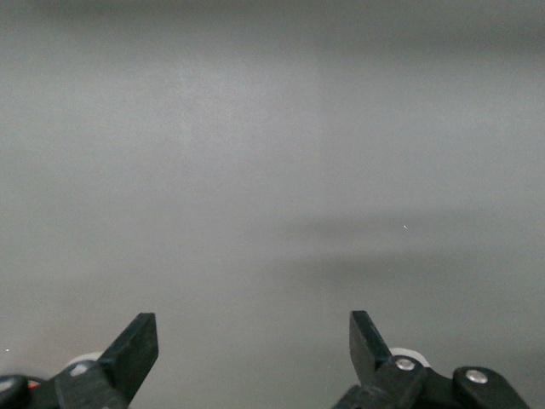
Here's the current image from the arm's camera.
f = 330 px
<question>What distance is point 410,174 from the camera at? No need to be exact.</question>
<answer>53cm</answer>
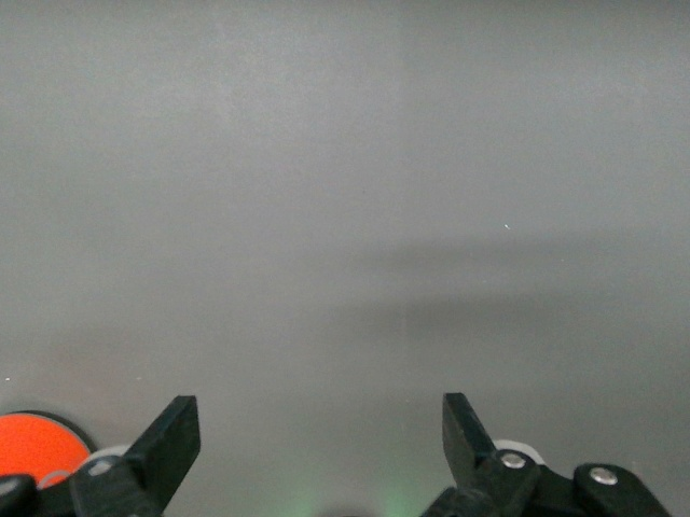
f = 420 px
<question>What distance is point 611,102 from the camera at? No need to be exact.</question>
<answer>50cm</answer>
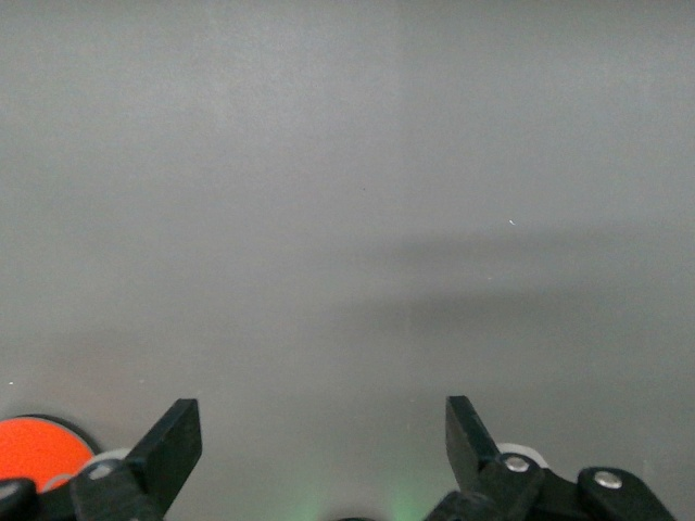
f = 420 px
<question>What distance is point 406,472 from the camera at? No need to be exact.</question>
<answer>63cm</answer>
